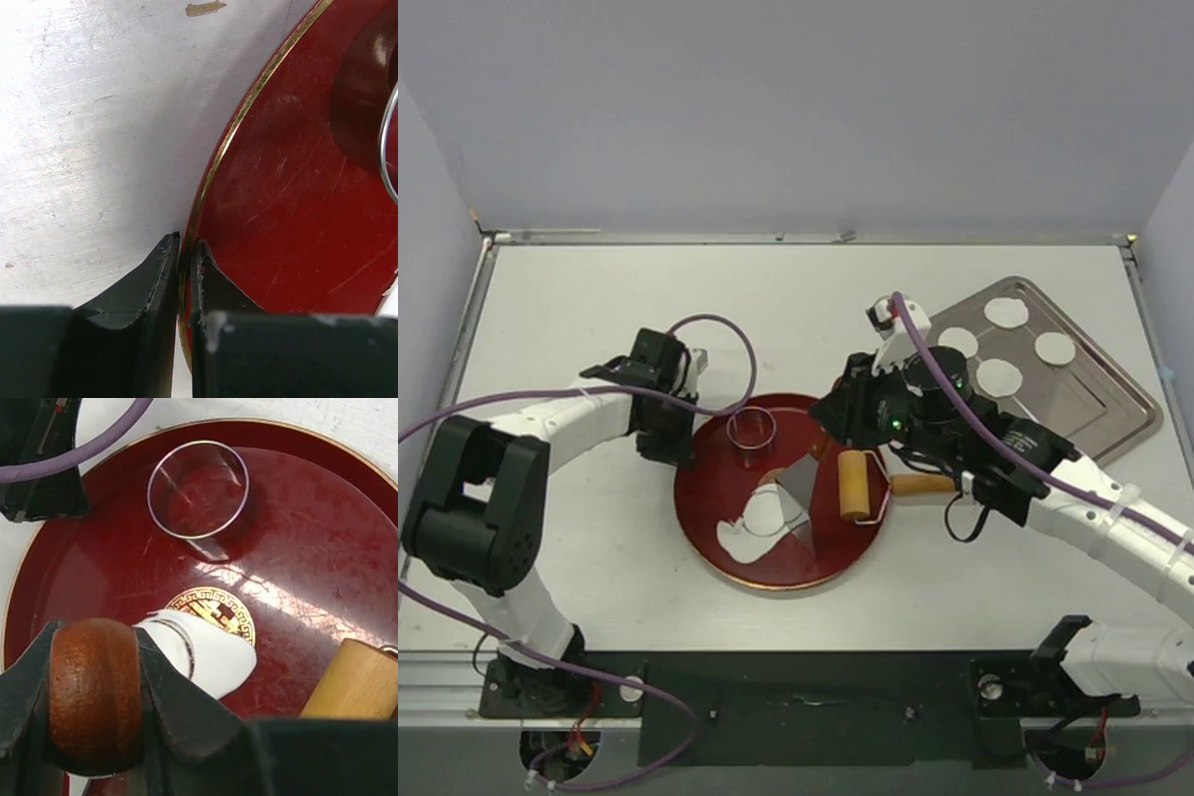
Input: So is the brown wooden handle seen at (93, 696) further from the camera than 6 centimetres, would you say? (Y/N)
Output: Y
Input: How far does the camera sit from the wooden roller seen at (357, 681), in centimeters?
Output: 31.4 centimetres
Input: What distance separates pixel (356, 521) from the camera, in centimeters?
Output: 36.5 centimetres
Input: Is pixel (162, 521) in front of pixel (106, 760), as seen from the camera? (Y/N)
Output: N
Input: What's the range from the camera to pixel (340, 696), in centimeters?
Output: 31.7 centimetres
Input: How far away from the viewer does pixel (54, 614) sit, in centimeters?
Output: 41.7 centimetres
Input: Less than 90 centimetres from the camera: is that where pixel (158, 534) is? (Y/N)
Output: Y
Input: Looking at this photo, what's the depth of pixel (303, 617), in centimeters?
Output: 36.4 centimetres
